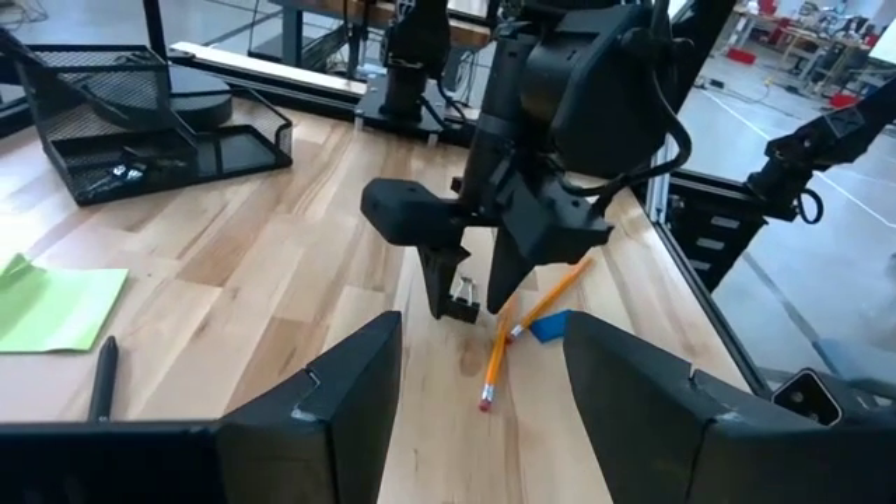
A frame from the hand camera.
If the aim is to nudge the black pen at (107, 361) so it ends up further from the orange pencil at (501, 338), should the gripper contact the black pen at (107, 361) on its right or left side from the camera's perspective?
right
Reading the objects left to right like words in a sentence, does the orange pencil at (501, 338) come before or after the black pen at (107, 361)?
after
